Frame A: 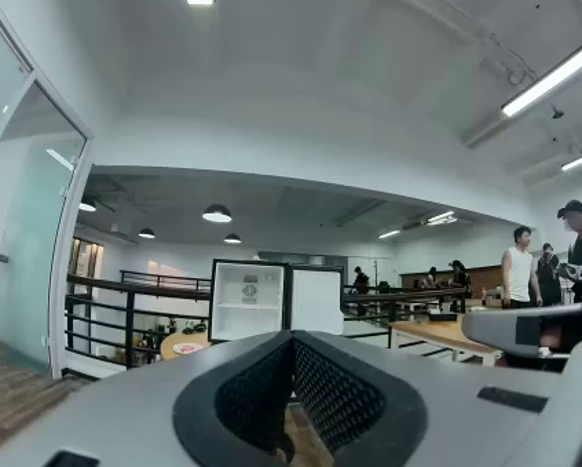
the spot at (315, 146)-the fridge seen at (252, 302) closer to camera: The fridge seen at (252, 302).
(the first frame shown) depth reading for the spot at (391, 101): 2.58 m.
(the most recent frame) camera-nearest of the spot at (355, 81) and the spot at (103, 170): The spot at (103, 170).
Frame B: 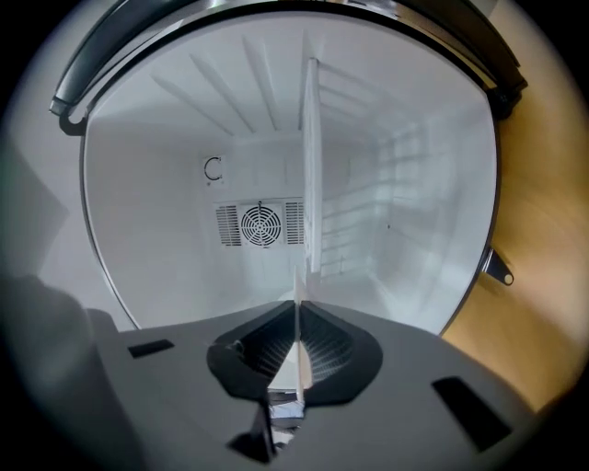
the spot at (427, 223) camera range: 0.15 m.
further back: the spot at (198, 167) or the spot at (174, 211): The spot at (198, 167).
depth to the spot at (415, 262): 0.17 m.
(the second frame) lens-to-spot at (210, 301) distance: 0.26 m.
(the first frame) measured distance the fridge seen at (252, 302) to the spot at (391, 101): 3.22 m.
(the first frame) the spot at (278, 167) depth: 2.00 m.
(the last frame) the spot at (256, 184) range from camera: 0.25 m.
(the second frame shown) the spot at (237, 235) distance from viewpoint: 0.28 m.
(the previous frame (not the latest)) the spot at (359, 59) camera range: 2.05 m.
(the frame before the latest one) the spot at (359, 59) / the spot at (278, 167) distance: 1.77 m.
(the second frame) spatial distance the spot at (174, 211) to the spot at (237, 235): 0.13 m.
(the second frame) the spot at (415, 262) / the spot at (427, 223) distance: 0.06 m.
